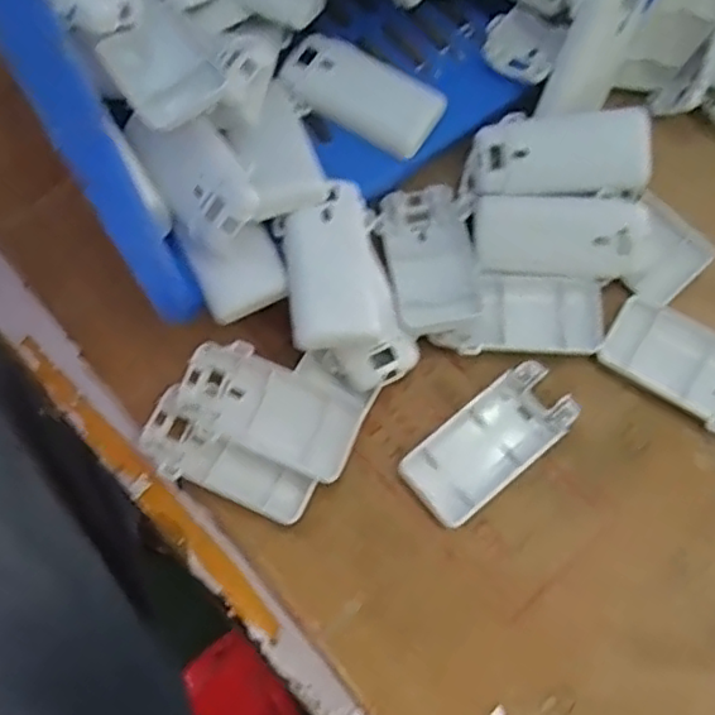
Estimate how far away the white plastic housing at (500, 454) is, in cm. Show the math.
Opposite edges: (431, 513), (568, 394)
True size ≈ 9.9 cm
Size in the image = √((568 − 431)² + (513 − 394)²) = 181 px
Focal length ≈ 750 px
Distance = focal length × true size / size in the image = 750 × 9.9 / 181 = 41.0 cm
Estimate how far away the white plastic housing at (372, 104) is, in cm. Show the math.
Opposite edges: (289, 53), (431, 132)
True size ≈ 9.4 cm
Size in the image = √((431 − 289)² + (132 − 53)²) = 162 px
Distance = focal length × true size / size in the image = 750 × 9.4 / 162 = 43.5 cm
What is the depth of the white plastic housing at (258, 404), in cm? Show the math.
Opposite edges: (184, 373), (351, 450)
True size ≈ 9.9 cm
Size in the image = √((351 − 184)² + (450 − 373)²) = 184 px
Distance = focal length × true size / size in the image = 750 × 9.9 / 184 = 40.4 cm
